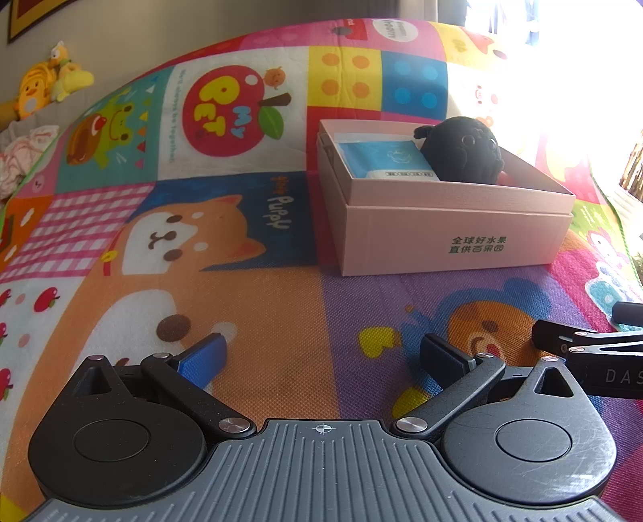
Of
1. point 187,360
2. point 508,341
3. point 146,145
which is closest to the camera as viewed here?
point 187,360

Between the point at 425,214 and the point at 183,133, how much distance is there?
33.2 centimetres

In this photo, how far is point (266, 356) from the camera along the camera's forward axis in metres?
0.151

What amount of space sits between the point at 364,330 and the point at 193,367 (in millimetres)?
96

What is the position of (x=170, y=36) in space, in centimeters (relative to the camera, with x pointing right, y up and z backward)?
(-60.5, 91.4, -82.2)

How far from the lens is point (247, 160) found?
364mm

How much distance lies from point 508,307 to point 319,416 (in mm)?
145

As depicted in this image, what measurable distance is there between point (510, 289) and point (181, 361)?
0.213 meters

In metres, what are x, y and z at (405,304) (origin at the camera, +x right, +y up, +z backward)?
(0.052, -0.024, -0.182)

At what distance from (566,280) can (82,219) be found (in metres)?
0.523

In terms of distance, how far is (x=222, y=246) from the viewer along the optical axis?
23.1cm

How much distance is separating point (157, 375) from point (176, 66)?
450 mm

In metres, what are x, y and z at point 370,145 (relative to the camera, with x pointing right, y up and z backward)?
(0.039, 0.098, -0.230)

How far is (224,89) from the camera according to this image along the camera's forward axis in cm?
33.3

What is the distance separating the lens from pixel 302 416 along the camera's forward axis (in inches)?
4.91

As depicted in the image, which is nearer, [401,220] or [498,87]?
[401,220]

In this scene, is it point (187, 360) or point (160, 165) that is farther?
point (160, 165)

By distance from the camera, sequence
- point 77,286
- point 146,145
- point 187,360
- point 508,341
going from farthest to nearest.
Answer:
1. point 146,145
2. point 77,286
3. point 508,341
4. point 187,360

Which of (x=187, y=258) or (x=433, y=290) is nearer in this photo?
(x=433, y=290)

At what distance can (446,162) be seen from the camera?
20.4cm

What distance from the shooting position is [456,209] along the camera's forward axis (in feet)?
0.554

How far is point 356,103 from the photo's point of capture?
0.356m

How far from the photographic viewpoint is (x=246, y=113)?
1.134 feet
